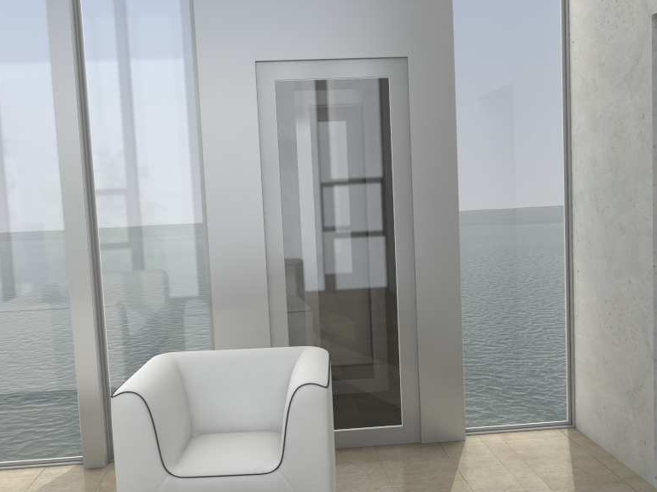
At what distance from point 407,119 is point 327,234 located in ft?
2.44

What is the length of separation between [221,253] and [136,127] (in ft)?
2.65

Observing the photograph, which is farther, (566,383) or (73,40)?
(566,383)

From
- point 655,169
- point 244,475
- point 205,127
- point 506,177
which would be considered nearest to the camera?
point 244,475

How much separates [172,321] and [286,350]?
0.98m

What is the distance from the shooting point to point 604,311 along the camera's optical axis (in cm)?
386

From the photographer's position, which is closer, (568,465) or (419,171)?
(568,465)

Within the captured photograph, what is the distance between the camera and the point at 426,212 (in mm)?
4075

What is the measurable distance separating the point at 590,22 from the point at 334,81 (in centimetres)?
134

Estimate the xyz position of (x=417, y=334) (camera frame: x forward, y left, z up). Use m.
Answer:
(4.11, -0.49, -0.49)

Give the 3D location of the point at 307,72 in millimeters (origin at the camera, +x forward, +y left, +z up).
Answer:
(3998, 109, 911)

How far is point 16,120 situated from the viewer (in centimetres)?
399

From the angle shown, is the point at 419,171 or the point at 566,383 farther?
the point at 566,383

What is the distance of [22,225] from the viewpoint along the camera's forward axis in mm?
4026

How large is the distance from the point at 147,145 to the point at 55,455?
1761mm

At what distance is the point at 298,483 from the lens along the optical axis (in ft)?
9.21

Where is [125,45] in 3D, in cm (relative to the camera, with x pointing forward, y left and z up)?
(401, 107, 105)

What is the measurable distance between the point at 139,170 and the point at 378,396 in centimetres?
178

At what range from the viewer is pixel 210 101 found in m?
3.95

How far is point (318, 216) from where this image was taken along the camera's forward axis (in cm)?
406

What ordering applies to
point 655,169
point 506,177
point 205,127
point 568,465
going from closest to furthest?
point 655,169, point 568,465, point 205,127, point 506,177

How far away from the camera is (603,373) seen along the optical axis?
12.8ft

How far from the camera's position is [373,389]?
4.15 m
